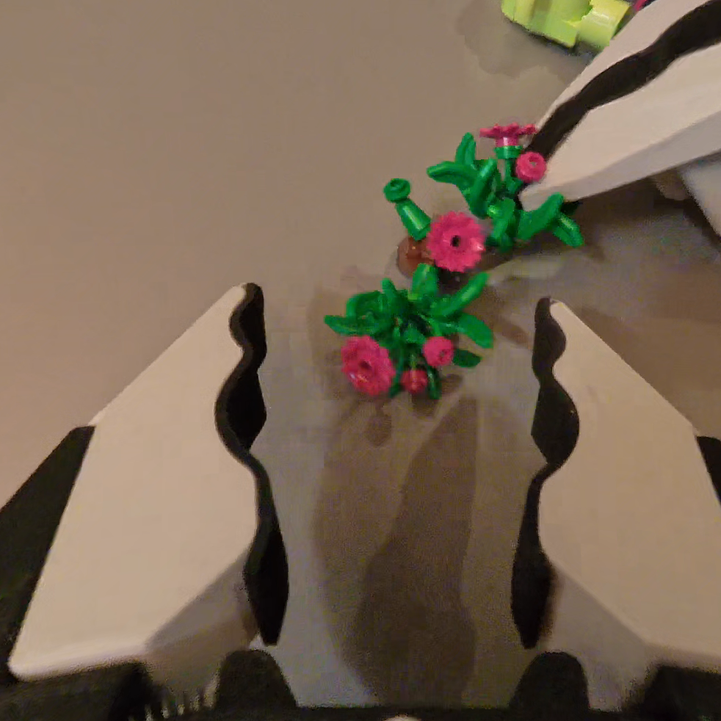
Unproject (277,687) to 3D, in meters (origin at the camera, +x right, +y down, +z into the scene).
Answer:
(-0.007, 0.032, 0.060)

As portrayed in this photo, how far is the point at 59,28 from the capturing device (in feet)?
0.65

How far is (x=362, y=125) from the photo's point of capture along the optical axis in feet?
0.66

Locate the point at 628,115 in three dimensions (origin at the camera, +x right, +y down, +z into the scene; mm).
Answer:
(66, -60, 137)

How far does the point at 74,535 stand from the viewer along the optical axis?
7.8cm

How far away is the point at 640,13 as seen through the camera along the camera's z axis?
0.529ft

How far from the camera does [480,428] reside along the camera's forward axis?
173mm

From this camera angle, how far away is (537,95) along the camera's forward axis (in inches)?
8.40

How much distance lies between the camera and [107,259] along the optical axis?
17.6 centimetres

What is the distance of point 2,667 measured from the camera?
0.211ft

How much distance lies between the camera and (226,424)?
0.311 ft
